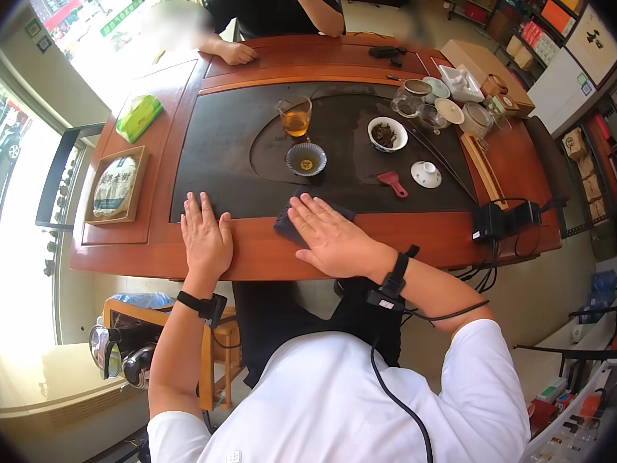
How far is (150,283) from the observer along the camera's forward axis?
113.0cm

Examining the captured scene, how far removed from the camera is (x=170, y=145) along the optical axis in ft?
1.752

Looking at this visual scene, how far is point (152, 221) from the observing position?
475 mm

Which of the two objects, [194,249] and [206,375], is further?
[206,375]

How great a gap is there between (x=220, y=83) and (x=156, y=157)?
304mm

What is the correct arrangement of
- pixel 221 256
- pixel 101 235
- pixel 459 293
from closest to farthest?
pixel 459 293 < pixel 221 256 < pixel 101 235

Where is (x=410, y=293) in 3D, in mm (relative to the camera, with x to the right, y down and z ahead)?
(169, 102, 357)

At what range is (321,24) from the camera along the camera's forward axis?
58.6 cm

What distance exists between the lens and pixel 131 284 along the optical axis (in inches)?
43.02

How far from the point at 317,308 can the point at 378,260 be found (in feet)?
2.609

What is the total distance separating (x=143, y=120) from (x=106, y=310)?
61.5 cm

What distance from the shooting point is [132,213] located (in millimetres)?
456

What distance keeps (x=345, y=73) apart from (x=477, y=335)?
74.3 centimetres

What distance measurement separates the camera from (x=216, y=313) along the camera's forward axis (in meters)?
0.420

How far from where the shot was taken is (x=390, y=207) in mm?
478

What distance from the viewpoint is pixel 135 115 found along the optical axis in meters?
0.501

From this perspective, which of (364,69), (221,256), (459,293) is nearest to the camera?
(459,293)

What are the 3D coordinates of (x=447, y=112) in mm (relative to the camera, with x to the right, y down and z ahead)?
(366, -312, 488)

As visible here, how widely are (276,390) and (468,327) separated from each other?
1.010 ft

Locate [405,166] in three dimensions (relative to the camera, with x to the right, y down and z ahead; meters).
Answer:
(0.229, -0.154, 0.514)

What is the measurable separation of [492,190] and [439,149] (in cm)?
17.8

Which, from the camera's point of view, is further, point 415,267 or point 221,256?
point 221,256

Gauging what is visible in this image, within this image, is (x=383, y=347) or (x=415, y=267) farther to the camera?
(x=383, y=347)
